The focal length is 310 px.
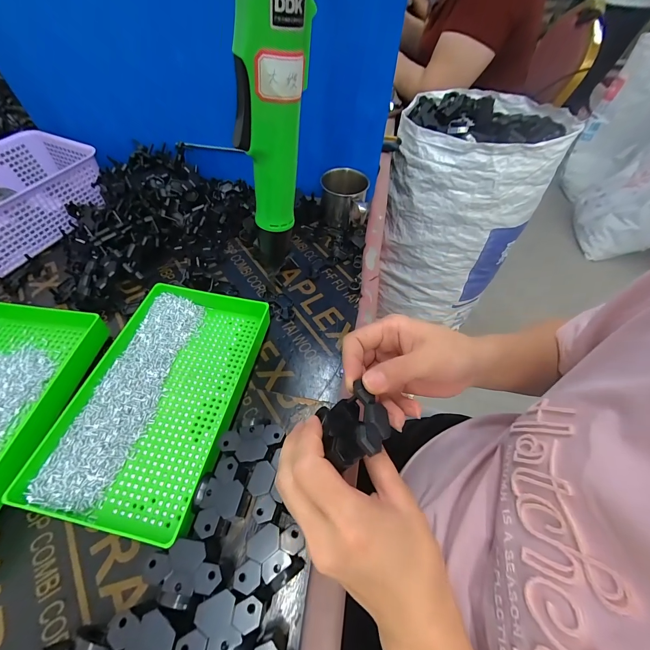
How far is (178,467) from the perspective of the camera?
28.6 cm

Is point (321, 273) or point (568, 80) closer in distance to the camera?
point (321, 273)

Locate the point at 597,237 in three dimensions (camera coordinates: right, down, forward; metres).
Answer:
(1.296, -0.414, 1.472)

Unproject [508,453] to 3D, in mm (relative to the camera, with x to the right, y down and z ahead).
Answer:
(160, 112, 269)

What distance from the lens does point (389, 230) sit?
81.8 centimetres

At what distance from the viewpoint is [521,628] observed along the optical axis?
0.199 meters

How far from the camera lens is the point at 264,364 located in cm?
36.3

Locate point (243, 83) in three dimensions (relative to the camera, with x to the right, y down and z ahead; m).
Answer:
(-0.048, -0.143, 0.180)

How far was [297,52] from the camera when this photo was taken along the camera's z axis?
173 millimetres

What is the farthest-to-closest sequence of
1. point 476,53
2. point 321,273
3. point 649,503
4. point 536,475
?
point 476,53, point 321,273, point 536,475, point 649,503

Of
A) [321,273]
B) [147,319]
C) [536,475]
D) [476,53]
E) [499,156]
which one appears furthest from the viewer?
[476,53]

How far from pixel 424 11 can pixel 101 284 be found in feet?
6.179

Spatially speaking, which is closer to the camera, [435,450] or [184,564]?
[184,564]

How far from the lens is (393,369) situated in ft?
0.751

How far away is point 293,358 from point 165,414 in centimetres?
14.8

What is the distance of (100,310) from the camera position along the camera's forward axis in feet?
1.297

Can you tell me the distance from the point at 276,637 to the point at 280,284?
35.8cm

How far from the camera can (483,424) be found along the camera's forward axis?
40.6cm

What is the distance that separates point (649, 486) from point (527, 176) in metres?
0.639

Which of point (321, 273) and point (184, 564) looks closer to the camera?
point (184, 564)

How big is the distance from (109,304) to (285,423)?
27.8 centimetres

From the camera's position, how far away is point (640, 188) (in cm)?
142.1

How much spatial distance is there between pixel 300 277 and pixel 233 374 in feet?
0.577
